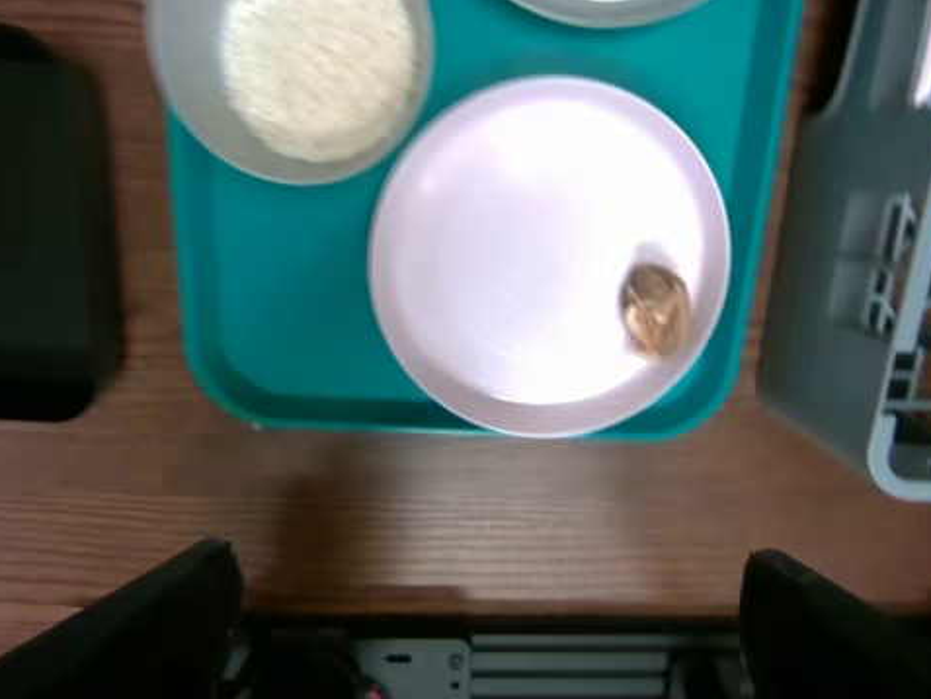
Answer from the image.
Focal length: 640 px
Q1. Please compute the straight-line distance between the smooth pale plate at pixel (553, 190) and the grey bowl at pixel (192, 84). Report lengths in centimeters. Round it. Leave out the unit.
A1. 18

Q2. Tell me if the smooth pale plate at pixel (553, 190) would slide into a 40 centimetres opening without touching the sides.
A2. yep

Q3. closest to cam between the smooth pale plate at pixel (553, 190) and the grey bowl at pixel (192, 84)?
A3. grey bowl

